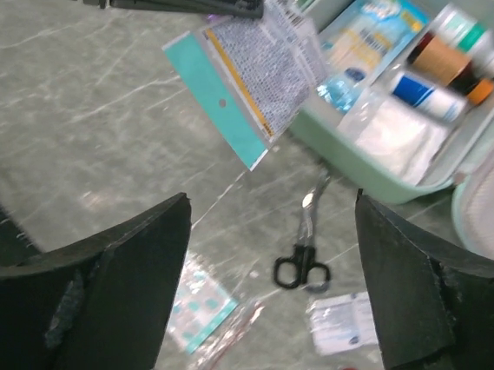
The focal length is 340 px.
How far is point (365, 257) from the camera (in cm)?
12.9
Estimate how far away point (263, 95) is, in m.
0.202
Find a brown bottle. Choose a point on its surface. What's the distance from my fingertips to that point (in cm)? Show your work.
Where the fingertips would meet: at (272, 202), depth ~ 14.9 cm
Brown bottle: at (443, 62), depth ~ 38.7 cm
Forward = object depth - fingertip depth = 38.7 - 14.9 = 23.8 cm
Right of the fingertips ~ 18.6 cm
Down from the fingertips ~ -13.0 cm
Distance = sqrt(forward**2 + right**2 + down**2) = sqrt(23.8**2 + 18.6**2 + (-13.0)**2) = 32.9 cm
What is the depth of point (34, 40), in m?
0.434
